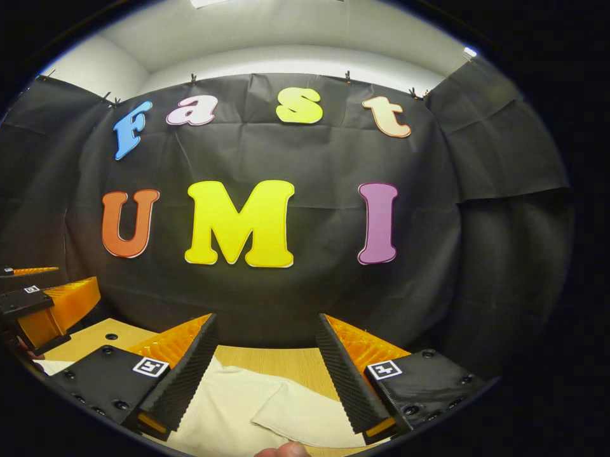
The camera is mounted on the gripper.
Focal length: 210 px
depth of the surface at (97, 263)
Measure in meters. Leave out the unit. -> 0.508
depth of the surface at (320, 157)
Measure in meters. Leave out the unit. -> 0.666
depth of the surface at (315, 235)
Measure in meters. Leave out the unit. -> 0.638
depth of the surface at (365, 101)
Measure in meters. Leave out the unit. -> 0.723
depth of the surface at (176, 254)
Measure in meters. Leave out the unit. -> 0.575
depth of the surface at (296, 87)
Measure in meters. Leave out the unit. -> 0.697
